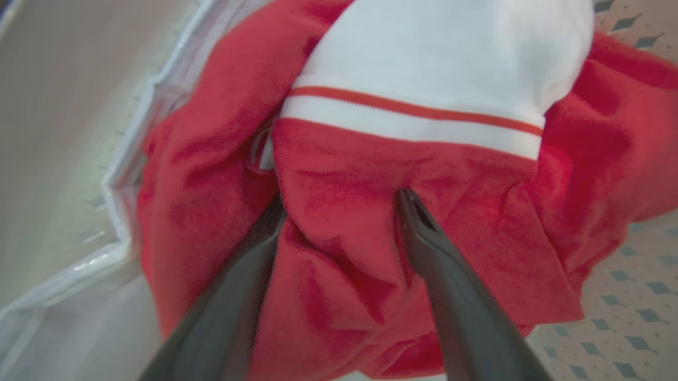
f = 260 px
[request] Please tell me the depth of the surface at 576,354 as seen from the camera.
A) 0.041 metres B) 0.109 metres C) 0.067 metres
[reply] B) 0.109 metres
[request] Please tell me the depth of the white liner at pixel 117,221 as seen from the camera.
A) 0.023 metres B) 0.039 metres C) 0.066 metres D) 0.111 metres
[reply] D) 0.111 metres
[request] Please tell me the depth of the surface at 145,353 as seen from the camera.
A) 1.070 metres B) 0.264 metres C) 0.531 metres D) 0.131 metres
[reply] D) 0.131 metres
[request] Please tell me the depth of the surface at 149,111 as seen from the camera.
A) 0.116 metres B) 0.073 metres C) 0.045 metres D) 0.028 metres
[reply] A) 0.116 metres
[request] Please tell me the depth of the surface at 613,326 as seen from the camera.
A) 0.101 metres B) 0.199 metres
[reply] A) 0.101 metres
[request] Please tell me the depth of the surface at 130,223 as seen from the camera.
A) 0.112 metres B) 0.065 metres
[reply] A) 0.112 metres
